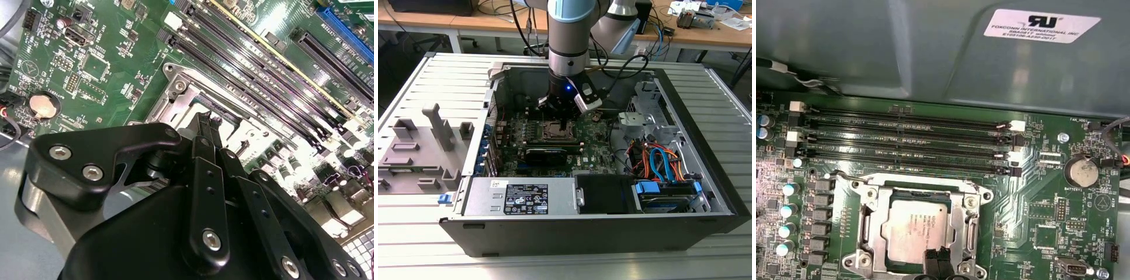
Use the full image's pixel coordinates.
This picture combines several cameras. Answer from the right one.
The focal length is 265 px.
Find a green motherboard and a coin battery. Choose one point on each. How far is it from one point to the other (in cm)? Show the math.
Green motherboard: pixel (1050, 206), depth ≈ 18.8 cm
Coin battery: pixel (1079, 171), depth ≈ 18.3 cm
Offset across the image ≈ 3.2 cm
Depth offset = 18.8 - 18.3 = 0.5 cm
Total distance = √(offset across the image² + depth offset²) = √(3.2² + 0.5²) = 3.2 cm
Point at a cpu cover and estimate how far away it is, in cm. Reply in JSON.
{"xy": [878, 220], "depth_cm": 18.0}
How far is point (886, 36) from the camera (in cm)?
10.1
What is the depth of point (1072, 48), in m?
0.094
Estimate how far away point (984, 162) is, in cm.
18.7
